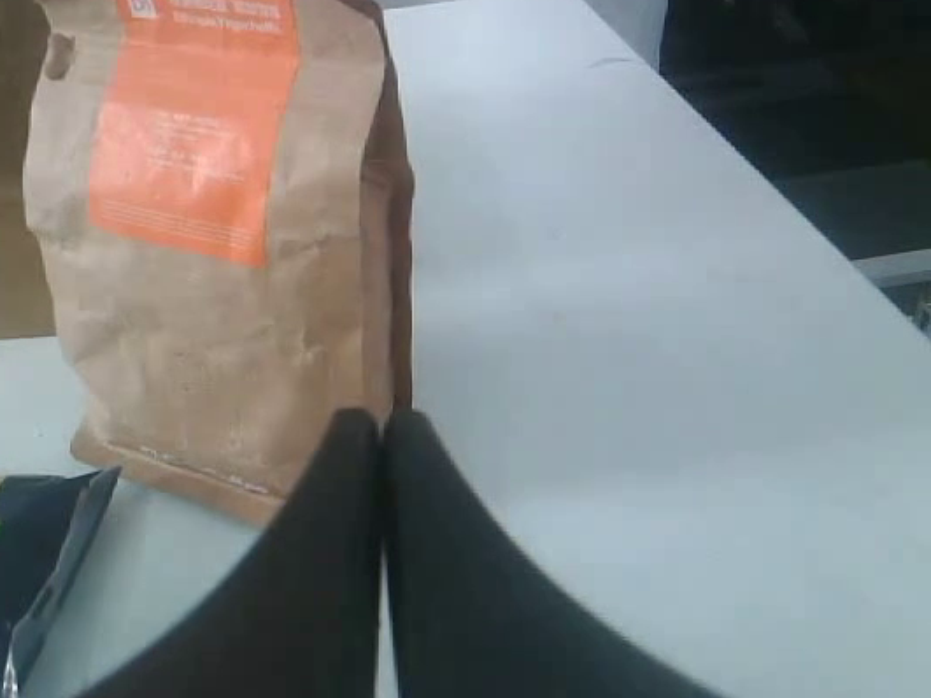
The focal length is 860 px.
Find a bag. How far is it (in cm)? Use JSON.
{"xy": [220, 178], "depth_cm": 26.5}
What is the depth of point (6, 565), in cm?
29.9
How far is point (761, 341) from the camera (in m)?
0.369
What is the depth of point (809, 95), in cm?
177.3
